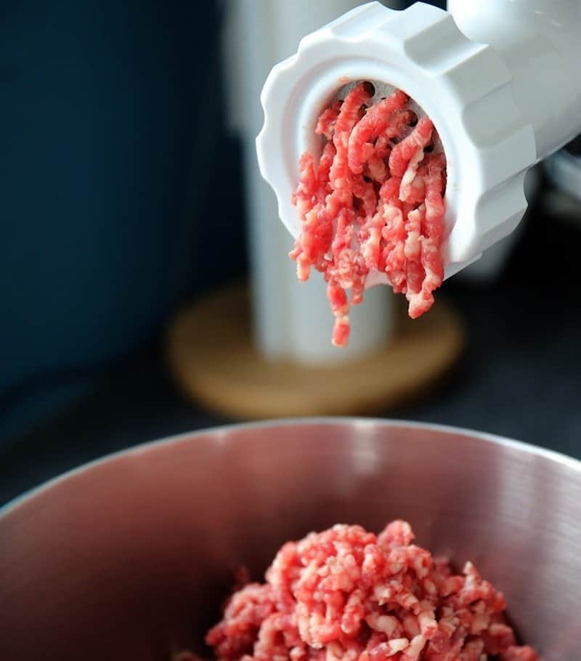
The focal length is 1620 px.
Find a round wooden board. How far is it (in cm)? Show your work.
Position in the image: (296, 386)
Edge pixels: (170, 362), (449, 367)
Apparent size = sqrt((449 - 170)**2 + (367 - 362)**2) = 279 px
Real size ~ 14.5 cm
Distance = focal length * real size / apparent size = 1620 * 14.5 / 279 = 84.2 cm
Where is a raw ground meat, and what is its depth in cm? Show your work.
Position in the image: (371, 203)
Edge pixels: (345, 344), (371, 85)
Apparent size = sqrt((371 - 345)**2 + (344 - 85)**2) = 260 px
Real size ~ 7.7 cm
Distance = focal length * real size / apparent size = 1620 * 7.7 / 260 = 48.0 cm
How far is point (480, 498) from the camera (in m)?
0.565
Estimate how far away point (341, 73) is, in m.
0.468
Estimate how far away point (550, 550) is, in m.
0.552
